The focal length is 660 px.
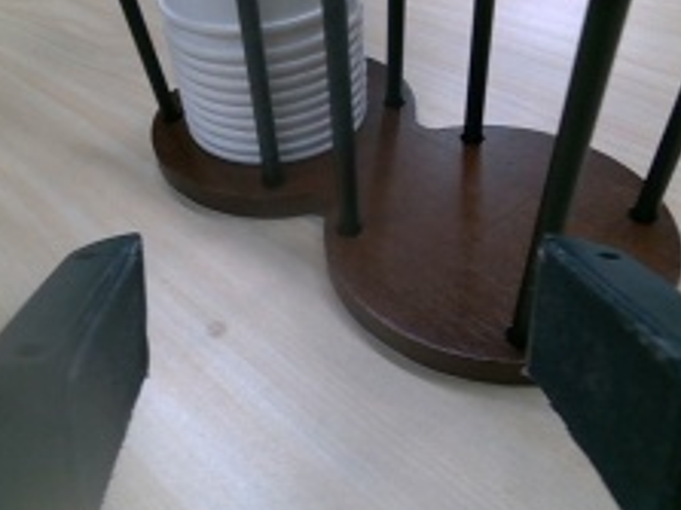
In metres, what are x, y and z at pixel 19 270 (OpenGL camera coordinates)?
(-0.114, -0.005, -0.226)

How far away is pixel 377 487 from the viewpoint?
0.543 ft

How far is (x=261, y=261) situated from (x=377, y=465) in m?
0.082

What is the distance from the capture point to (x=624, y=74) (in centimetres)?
29.1

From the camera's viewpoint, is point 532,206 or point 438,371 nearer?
point 438,371

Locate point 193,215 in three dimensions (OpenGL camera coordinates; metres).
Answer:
(-0.055, 0.015, -0.242)

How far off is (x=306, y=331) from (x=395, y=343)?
0.091 feet

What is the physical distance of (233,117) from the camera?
0.229 metres

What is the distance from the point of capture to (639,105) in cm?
27.3

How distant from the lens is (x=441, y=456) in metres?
0.171

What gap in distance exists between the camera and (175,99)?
270 millimetres

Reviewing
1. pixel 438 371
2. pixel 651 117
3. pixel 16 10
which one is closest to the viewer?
pixel 438 371

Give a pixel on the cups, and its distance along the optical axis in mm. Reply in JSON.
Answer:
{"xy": [279, 22], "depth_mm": 207}

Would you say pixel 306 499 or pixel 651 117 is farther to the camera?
pixel 651 117

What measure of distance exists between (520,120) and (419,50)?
0.072 meters

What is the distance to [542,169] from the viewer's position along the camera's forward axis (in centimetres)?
23.2

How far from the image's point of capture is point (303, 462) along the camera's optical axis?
6.73 inches

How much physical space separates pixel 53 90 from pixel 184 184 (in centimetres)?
12.4
